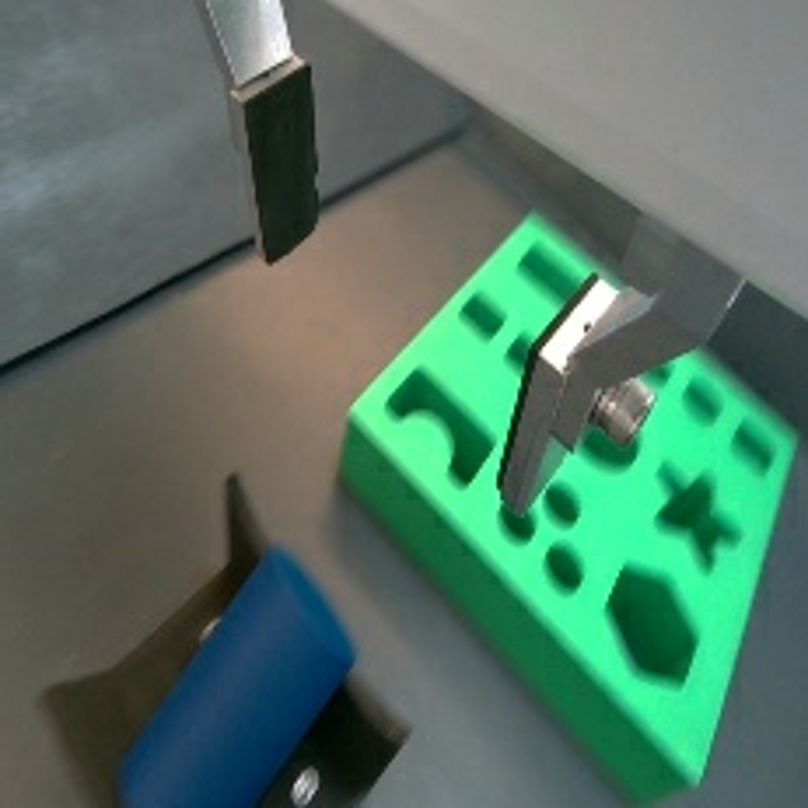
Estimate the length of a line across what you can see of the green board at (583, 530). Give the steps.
Actual size ≈ 24.5 cm
Endpoints: (486, 633), (729, 376)
Size in the image = √((729 - 486)² + (633 - 376)²) = 354 px
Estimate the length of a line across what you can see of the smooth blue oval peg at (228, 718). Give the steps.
Actual size ≈ 5.3 cm
Endpoints: (176, 682), (285, 758)
Size in the image = √((285 - 176)² + (758 - 682)²) = 133 px
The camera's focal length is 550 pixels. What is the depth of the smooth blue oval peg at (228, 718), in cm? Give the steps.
Depth = focal length · actual size / size in the image = 550 · 5.3 / 133 = 21.9 cm
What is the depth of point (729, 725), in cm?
33.2
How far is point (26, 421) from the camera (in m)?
0.333
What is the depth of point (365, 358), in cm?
40.8
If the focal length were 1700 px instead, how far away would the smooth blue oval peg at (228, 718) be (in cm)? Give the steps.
Depth = focal length · actual size / size in the image = 1700 · 5.3 / 133 = 67.7 cm
